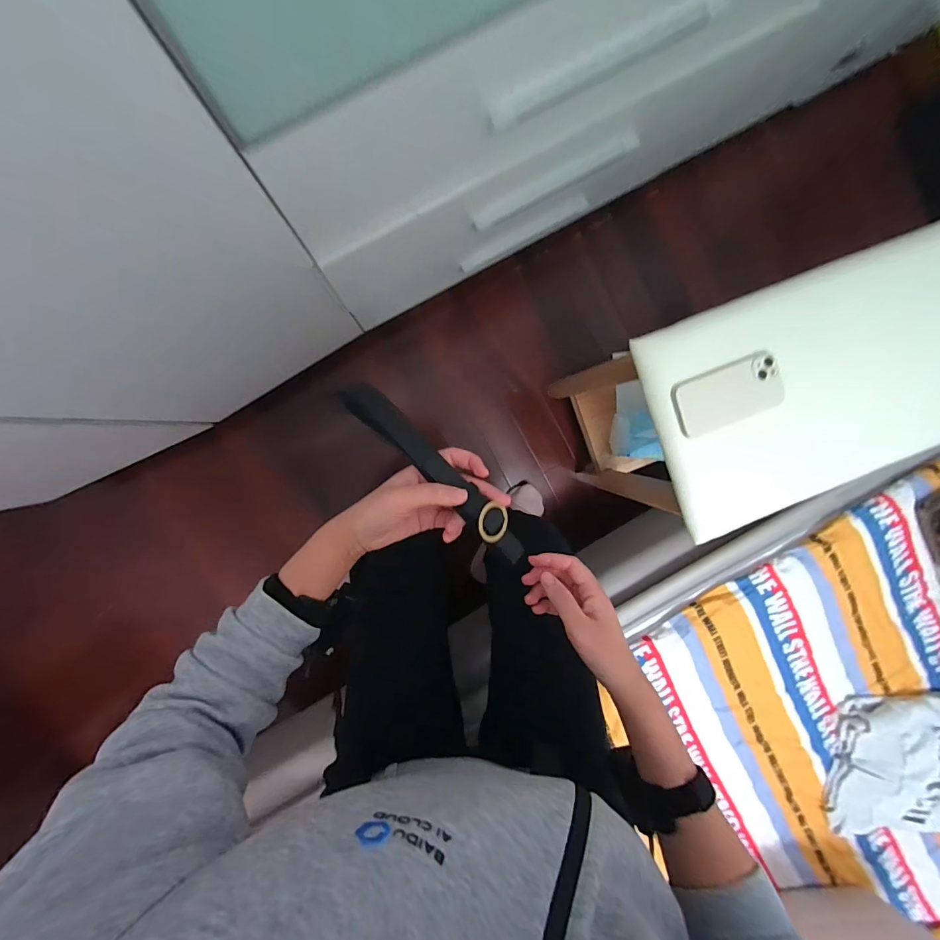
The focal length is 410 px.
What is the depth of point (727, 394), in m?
0.55
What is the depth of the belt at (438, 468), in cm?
40.9
